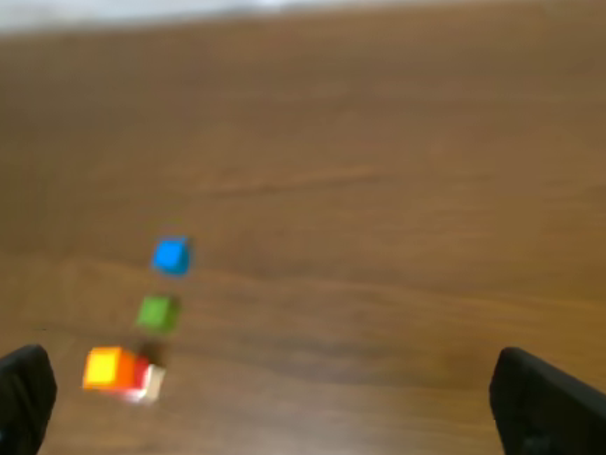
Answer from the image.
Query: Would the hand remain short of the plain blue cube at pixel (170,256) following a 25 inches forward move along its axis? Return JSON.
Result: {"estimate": false}
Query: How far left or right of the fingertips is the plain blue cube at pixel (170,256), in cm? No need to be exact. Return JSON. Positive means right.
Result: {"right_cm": -10}
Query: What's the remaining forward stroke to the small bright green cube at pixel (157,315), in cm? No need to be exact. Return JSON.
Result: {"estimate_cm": 27}
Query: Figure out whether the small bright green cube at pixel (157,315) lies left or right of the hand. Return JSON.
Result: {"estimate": "left"}
